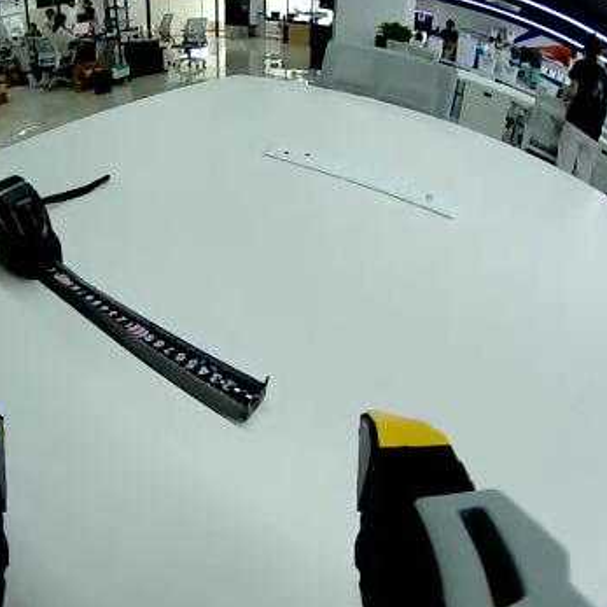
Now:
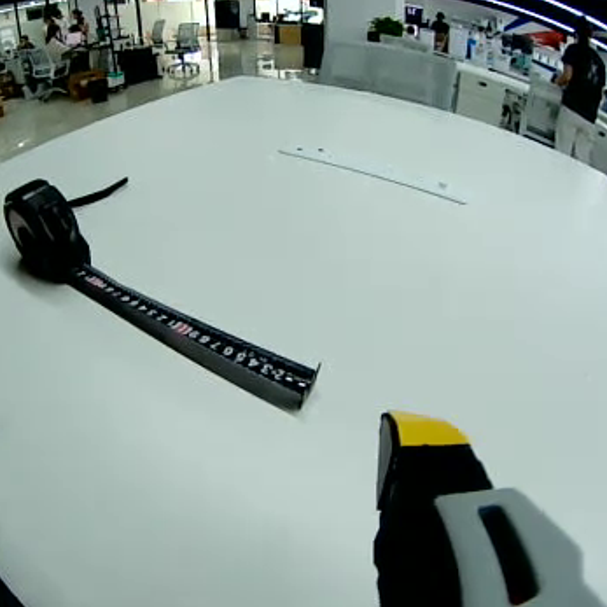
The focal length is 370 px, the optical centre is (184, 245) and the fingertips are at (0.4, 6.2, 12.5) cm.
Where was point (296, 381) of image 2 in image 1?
[243, 393]
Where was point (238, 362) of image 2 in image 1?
[189, 370]
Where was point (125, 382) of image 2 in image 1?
[81, 381]
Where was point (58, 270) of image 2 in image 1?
[30, 266]
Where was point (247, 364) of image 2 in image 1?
[197, 372]
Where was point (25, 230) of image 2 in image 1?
[0, 225]
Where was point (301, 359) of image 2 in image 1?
[255, 370]
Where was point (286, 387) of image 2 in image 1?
[232, 398]
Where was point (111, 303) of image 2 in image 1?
[76, 301]
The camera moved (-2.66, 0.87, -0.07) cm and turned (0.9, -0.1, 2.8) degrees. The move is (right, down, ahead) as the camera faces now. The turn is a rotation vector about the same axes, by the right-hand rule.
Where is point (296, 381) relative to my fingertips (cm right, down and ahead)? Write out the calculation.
Match in image 1: (243, 393)
Lens distortion: too large to triangulate
Depth by eye ≈ 21.1 cm
Right of the camera ≈ 7.0 cm
Down from the camera ≈ 8.4 cm
Offset = (right, down, depth) − fingertips = (7.0, 8.4, 21.1) − (0.4, 6.2, 12.5) = (6.6, 2.2, 8.6) cm
Between the fingers? no
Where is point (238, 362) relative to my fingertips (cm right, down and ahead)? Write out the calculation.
Match in image 1: (189, 370)
Lens distortion: small
Corrected for the turn = (189, 370) rotated by (-0.9, 0.1, -2.8) degrees = (196, 376)
Shift in x = 196 − 238 = -42 px
Pixels from centre = 196 − 184 = 12 px
Depth = (focal length × move right − pixels from centre × move ahead) ÷ shift = (370 × (-2.66) − 12 × (-0.07)) ÷ (-42) = (-984.2 − (-0.84)) ÷ (-42) = -983.36 ÷ (-42) = 23.4 cm
Right of the camera ≈ 3.6 cm
Down from the camera ≈ 7.8 cm
Offset = (right, down, depth) − fingertips = (3.6, 7.8, 23.4) − (0.4, 6.2, 12.5) = (3.2, 1.6, 10.9) cm
Between the fingers? no
